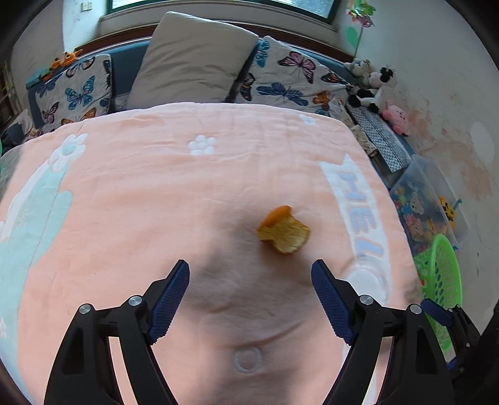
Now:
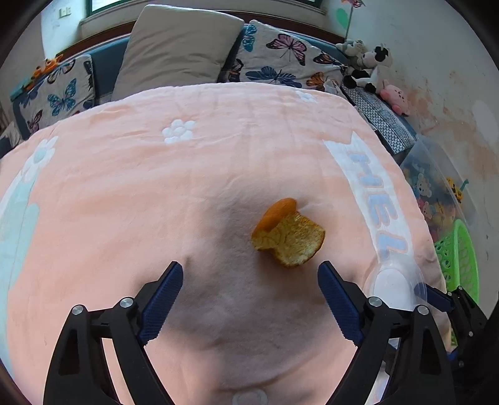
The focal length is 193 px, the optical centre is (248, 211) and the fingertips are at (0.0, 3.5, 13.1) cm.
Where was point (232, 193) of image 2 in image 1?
[244, 199]
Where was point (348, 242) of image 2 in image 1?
[329, 243]
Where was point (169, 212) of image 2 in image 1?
[195, 210]
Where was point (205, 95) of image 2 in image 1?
[224, 115]
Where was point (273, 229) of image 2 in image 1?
[273, 227]
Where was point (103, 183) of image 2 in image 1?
[138, 182]
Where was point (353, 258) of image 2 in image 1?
[332, 255]
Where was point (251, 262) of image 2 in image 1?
[255, 249]
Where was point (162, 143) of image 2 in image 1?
[188, 154]
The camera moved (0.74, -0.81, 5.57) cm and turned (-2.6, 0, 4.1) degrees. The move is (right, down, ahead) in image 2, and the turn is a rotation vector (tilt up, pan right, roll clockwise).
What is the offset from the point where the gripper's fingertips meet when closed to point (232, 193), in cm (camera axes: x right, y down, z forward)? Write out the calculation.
Match in image 1: (244, 199)
Lens distortion: small
With the camera's turn undone = (244, 199) rotated by (2.6, 0, -4.1) degrees = (243, 191)
Shift in x = 243 - 232 = 11 px
Pixels from centre = 243 - 248 = -5 px
Depth = (focal length * move right - pixels from centre * move ahead) / shift = (193 * 0.74 - (-5) * 5.57) / 11 = (142.82 - (-27.85)) / 11 = 170.67 / 11 = 15.5 cm
Right of the camera = (x - centre x) * depth / focal length = (232 - 248) * 15.5 / 193 = -1.3 cm
Down from the camera = (y - centre y) * depth / focal length = (193 - 211) * 15.5 / 193 = -1.4 cm
Offset = (right, down, depth) - fingertips = (-1.3, -1.4, 15.5) - (0.0, 3.5, 13.1) = (-1.3, -4.9, 2.4) cm
Between the fingers? no
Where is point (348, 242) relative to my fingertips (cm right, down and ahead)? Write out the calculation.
Match in image 1: (329, 243)
Lens distortion: too large to triangulate
Estimated depth ≈ 15.9 cm
Right of the camera ≈ 9.1 cm
Down from the camera ≈ 2.8 cm
Offset = (right, down, depth) - fingertips = (9.1, 2.8, 15.9) - (0.0, 3.5, 13.1) = (9.1, -0.7, 2.8) cm
Between the fingers? no
